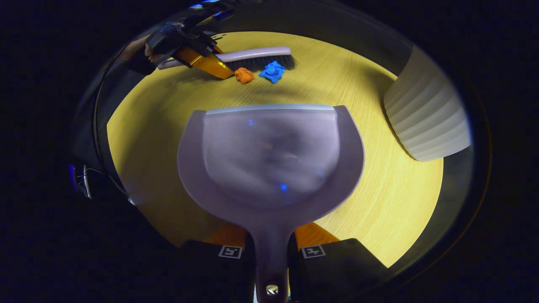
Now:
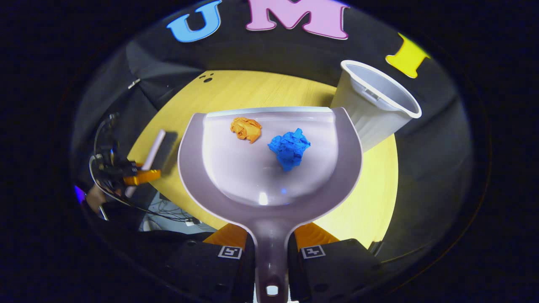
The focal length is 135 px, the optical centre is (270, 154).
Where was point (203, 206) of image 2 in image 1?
moved
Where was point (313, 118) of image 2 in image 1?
moved
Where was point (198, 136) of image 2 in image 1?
moved
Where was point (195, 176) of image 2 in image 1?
moved
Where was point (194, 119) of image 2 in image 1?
moved
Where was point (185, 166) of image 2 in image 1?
moved
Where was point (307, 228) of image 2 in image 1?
on the gripper
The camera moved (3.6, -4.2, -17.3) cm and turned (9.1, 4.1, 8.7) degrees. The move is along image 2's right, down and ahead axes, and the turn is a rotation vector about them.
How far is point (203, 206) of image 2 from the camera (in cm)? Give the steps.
In image 1: it moved, so can't triangulate
Estimated depth ≈ 10.4 cm
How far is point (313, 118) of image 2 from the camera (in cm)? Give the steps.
In image 1: it moved, so can't triangulate
Estimated depth ≈ 16.4 cm
